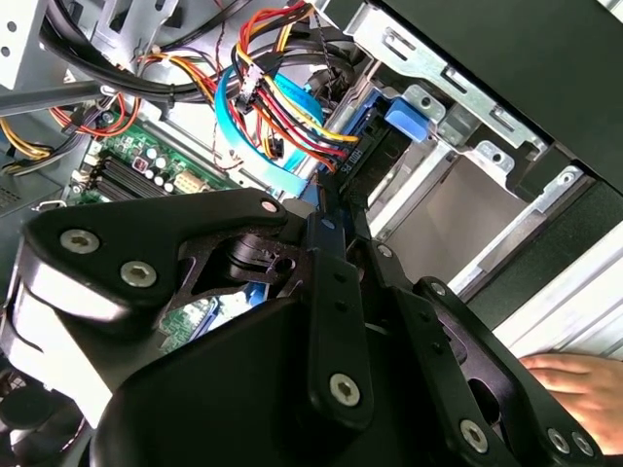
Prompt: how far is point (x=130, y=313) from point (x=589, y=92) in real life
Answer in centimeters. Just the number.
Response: 14.7

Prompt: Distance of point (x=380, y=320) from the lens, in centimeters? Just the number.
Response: 10.2

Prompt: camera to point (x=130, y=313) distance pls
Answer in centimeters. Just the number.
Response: 6.6

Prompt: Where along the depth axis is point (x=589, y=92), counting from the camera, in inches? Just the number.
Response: 4.9

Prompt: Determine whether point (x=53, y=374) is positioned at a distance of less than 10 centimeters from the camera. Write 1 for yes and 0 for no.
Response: 1

